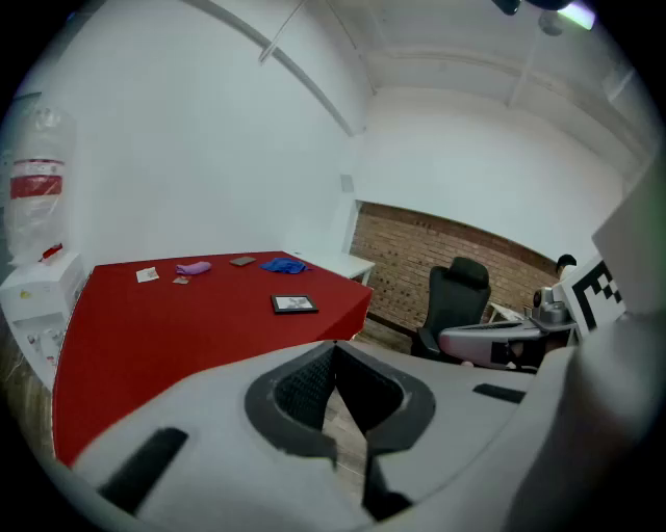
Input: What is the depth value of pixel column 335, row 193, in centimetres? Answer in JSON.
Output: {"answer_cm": 171}
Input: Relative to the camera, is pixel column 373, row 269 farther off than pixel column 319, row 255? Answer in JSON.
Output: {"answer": true}
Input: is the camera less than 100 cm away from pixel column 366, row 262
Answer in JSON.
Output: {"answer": false}
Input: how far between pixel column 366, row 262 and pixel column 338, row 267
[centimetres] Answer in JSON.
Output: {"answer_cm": 61}
